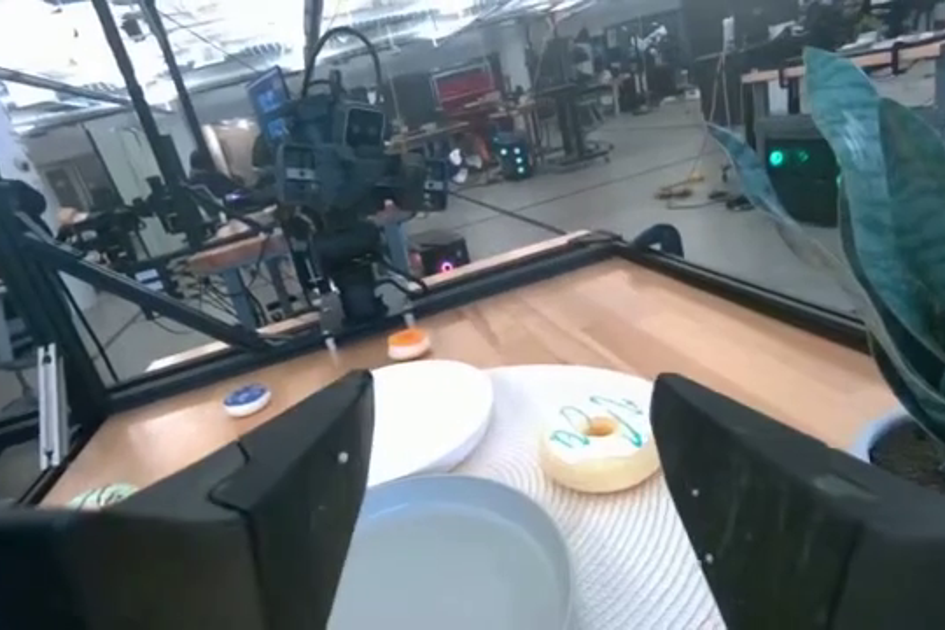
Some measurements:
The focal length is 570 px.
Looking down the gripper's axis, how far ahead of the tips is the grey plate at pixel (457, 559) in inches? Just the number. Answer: 6.5
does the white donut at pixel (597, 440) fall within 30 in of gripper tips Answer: Yes.
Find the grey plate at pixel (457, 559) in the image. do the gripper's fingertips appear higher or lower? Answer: Higher.
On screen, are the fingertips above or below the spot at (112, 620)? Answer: Above.
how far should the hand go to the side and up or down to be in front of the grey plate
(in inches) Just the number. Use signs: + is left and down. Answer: +0.6, +7.7
